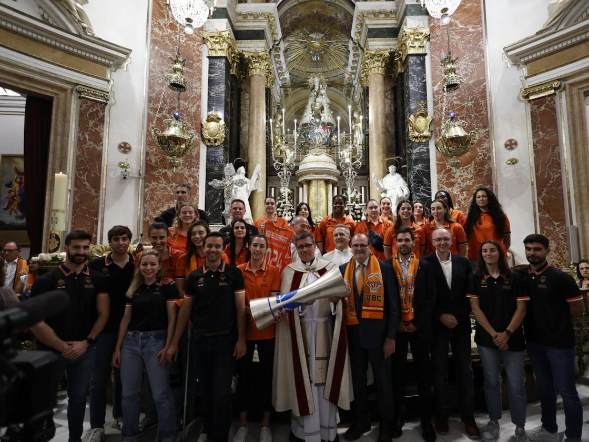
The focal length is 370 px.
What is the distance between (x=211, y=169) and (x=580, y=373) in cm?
900

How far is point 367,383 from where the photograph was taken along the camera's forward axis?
378 cm

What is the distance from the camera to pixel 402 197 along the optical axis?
32.5 ft

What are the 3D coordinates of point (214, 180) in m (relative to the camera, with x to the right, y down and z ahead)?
(-2.12, -1.08, 9.91)

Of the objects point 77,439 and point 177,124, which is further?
point 177,124

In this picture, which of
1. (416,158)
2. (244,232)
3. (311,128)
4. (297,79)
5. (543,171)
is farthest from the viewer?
(297,79)

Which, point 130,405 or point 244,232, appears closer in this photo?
point 130,405

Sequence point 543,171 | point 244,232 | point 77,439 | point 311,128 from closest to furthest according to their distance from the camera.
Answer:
point 77,439, point 244,232, point 543,171, point 311,128

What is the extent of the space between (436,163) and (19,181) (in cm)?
1239

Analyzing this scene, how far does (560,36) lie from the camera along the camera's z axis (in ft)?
26.2

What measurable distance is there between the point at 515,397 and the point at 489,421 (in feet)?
1.35

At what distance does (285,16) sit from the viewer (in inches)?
589

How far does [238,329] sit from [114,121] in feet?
25.7

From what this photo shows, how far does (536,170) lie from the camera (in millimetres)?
8430

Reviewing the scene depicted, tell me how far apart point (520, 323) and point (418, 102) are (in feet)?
26.7

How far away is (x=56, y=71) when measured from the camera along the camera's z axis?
27.5 ft

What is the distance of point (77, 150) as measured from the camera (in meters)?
8.71

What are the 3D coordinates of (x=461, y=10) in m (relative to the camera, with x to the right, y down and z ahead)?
(4.41, -5.56, 9.82)

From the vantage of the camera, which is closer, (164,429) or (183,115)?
(164,429)

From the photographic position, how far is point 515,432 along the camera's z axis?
347 cm

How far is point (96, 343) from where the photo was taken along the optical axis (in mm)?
3479

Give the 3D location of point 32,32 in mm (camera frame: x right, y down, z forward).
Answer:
(-5513, -3967, 7942)

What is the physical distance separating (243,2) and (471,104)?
29.4 feet
